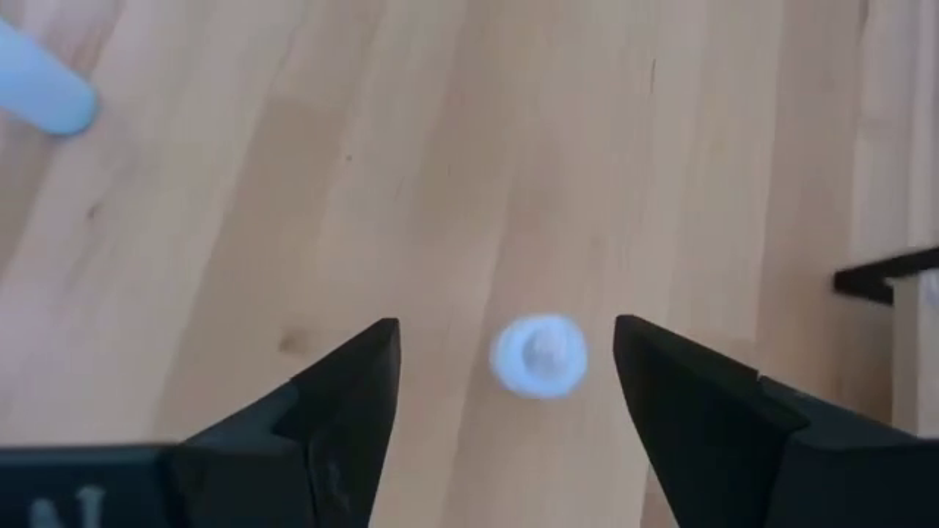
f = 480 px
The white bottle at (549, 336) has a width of 4.8 cm.
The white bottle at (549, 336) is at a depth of 23.9 cm.
